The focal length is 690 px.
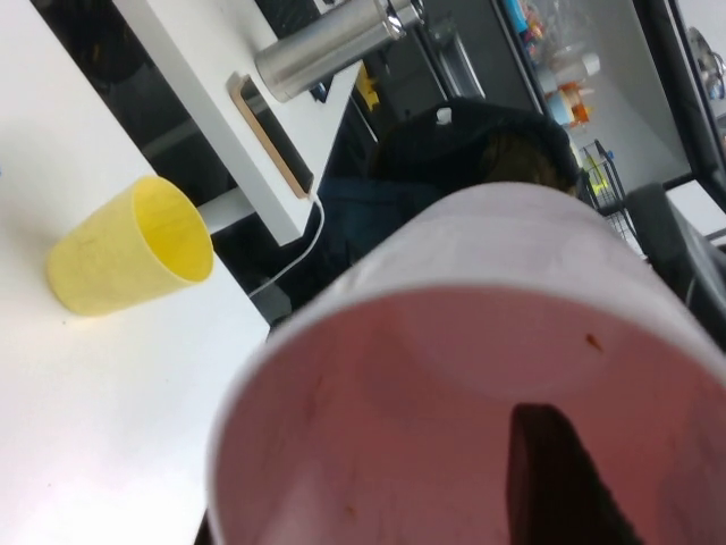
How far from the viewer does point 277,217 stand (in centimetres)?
71.5

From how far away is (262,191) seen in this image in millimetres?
706

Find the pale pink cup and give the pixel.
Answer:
[397,374]

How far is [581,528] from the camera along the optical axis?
0.076 meters

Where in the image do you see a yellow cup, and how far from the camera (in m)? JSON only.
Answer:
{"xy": [131, 251], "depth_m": 0.417}

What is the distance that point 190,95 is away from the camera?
2.208 ft

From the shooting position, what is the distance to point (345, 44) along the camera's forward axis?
0.810 m

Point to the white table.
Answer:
[79,432]

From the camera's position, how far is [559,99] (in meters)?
2.237

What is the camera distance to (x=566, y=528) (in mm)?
76
